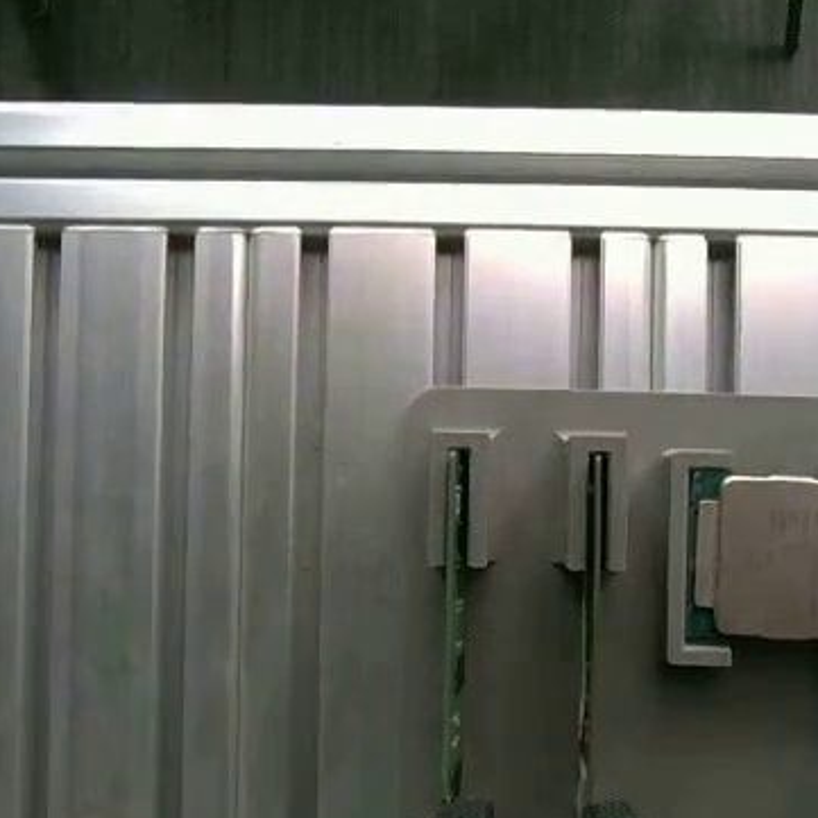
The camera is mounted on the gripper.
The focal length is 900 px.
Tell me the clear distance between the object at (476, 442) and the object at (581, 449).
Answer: 18 millimeters
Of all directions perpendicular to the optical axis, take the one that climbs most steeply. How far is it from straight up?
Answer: 81 deg
